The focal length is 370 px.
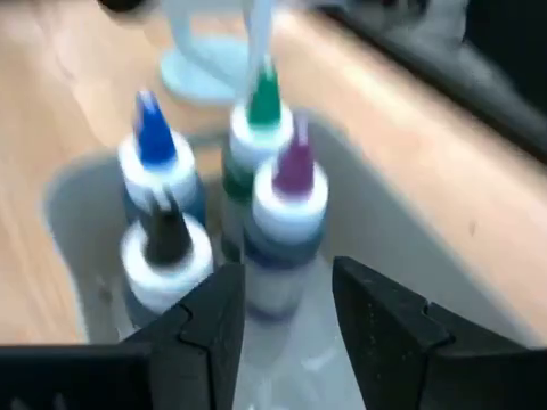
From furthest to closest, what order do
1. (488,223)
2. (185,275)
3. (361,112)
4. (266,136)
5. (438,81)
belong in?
(438,81)
(361,112)
(488,223)
(266,136)
(185,275)

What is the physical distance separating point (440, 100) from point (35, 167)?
35.7 cm

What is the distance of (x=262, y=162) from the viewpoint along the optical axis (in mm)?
146

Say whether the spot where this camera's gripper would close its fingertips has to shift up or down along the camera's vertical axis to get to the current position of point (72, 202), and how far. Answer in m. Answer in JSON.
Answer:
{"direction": "up", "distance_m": 0.020}

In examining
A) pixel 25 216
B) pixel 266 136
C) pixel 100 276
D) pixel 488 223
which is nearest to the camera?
pixel 266 136

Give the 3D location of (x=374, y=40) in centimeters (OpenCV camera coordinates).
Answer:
(11.0, -18.1, 40.9)

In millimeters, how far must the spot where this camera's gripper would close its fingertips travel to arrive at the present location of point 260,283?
57

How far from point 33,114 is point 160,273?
0.867ft

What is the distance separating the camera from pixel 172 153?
0.425 feet

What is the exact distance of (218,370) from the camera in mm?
65

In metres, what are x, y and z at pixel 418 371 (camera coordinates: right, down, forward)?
(0.024, 0.028, 0.063)

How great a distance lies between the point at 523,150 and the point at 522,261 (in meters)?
0.121

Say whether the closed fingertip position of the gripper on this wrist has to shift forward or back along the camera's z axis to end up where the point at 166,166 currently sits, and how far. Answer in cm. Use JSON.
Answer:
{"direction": "forward", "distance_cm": 2.0}

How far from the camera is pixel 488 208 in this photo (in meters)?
0.278

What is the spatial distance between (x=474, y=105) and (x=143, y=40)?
1.099 feet

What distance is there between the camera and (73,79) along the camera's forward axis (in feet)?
1.083

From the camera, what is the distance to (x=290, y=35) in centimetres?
41.7

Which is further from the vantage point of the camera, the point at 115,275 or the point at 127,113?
the point at 127,113

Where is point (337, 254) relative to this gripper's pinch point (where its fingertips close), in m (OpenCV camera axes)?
(0.033, 0.010, 0.111)

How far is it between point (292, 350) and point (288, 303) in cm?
3.4

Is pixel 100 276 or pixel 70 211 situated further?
pixel 100 276

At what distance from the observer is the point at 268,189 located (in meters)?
0.136

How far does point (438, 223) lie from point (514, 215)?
0.203 feet

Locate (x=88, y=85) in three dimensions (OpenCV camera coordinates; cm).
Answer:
(-16.8, -10.8, 32.5)

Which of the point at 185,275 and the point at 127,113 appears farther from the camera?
the point at 127,113

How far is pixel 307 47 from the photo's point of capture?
1.326 feet

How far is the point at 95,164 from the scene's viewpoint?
0.159 m
